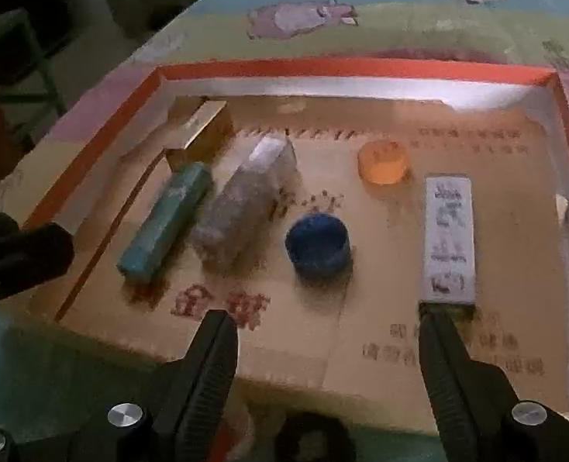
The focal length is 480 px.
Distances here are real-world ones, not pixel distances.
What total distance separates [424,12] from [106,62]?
6.843 ft

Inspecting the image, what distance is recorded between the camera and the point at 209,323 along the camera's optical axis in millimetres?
113

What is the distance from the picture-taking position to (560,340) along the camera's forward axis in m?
0.179

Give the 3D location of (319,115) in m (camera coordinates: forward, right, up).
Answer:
(0.323, 0.024, 0.080)

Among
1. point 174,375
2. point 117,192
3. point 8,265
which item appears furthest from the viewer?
point 117,192

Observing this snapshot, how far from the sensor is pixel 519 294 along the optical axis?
0.198 metres

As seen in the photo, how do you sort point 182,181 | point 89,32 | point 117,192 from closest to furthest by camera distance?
1. point 182,181
2. point 117,192
3. point 89,32

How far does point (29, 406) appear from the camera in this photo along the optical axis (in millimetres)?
209

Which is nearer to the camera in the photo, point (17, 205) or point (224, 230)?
point (224, 230)

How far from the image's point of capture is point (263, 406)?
0.187m

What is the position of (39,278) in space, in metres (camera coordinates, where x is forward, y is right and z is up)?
(0.148, -0.084, -0.017)

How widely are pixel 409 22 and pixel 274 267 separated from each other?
30.2 cm

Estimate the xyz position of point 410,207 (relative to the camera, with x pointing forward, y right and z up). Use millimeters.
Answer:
(247, 66, 12)

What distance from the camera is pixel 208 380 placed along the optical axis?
9.5cm

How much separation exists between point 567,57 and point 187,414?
0.401 metres

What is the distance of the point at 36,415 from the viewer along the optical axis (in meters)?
0.205

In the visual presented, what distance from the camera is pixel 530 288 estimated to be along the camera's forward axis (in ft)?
0.653

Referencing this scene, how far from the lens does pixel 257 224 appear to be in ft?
0.855

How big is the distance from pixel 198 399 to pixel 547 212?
0.209 meters

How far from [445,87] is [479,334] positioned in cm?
17.8

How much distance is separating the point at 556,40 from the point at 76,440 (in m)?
0.449

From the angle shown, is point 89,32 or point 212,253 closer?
point 212,253

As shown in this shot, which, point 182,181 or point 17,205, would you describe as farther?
point 17,205
